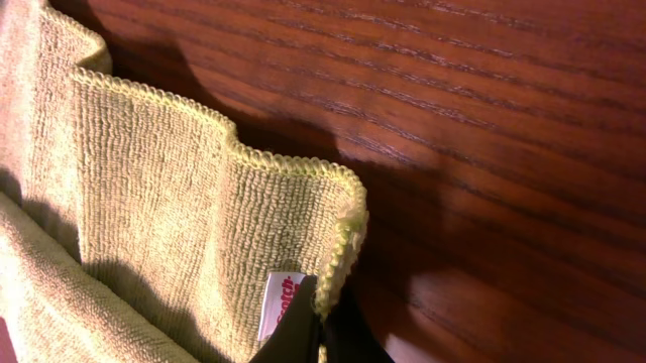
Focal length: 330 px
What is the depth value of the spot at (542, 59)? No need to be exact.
70 mm
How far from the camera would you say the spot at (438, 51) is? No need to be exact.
79 mm
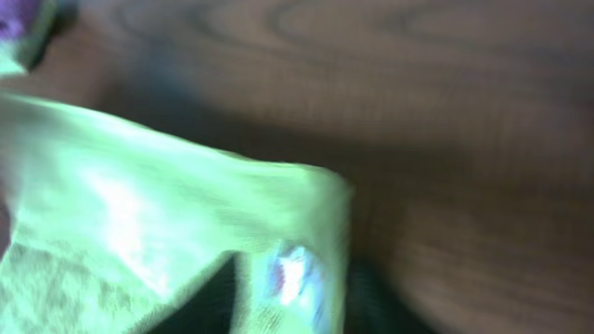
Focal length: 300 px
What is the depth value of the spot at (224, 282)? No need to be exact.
71 mm
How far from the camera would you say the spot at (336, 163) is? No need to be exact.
209 mm
